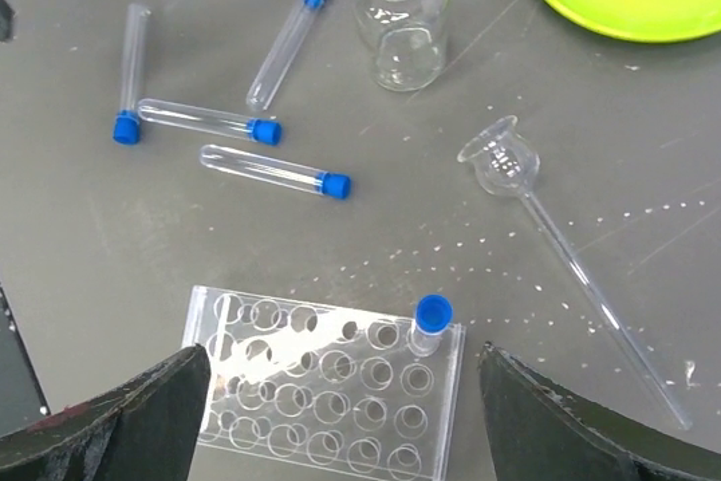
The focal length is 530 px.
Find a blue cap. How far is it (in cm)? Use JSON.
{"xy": [432, 310], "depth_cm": 18.8}
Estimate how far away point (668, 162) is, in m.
0.27
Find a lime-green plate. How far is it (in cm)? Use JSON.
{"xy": [622, 2], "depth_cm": 27.6}
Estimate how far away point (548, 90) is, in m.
0.28
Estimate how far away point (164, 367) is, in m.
0.12
